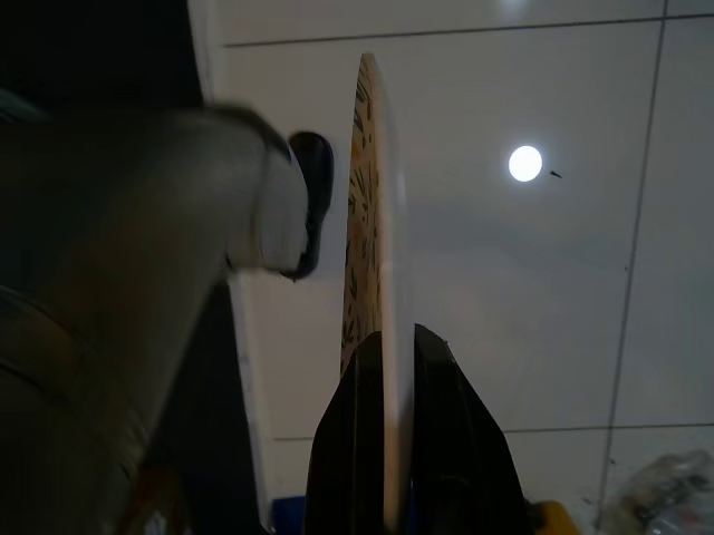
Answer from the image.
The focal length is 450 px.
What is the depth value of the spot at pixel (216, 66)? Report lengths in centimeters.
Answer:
~57 centimeters
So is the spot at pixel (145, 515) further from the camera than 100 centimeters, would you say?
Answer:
nope
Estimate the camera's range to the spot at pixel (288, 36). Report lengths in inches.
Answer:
~22 inches
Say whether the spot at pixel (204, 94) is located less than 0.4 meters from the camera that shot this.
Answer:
nope
